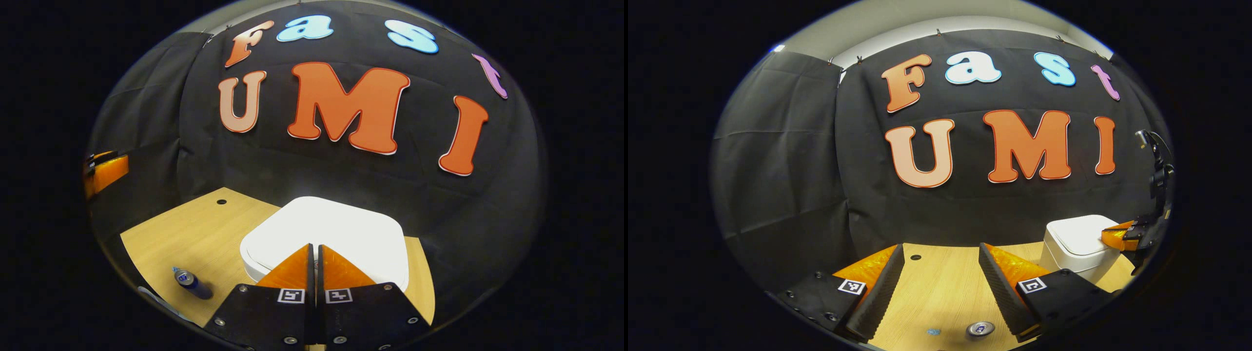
I want to know how far the wooden desk @ x=195, y=234 is from the spot at x=209, y=262. (Unit: cm) Round it.
17
Determine the additional camera distance of the wooden desk @ x=195, y=234 over the spot at x=429, y=148. (Unit: cm) Round it.
9
Is the spot at x=209, y=262 further away from the camera than the spot at x=433, y=224?
No.
Under 70 cm from the camera, the spot at x=399, y=199?
Yes.
How far back from the lens is the spot at x=417, y=250 in cm? Round it.
43
Which object lies further away from the lens, the spot at x=183, y=181 or the spot at x=327, y=190?
spot at x=183, y=181
Let me check the distance from the spot at x=327, y=190 to the spot at x=429, y=148. (Unit: cm) Round it.
39
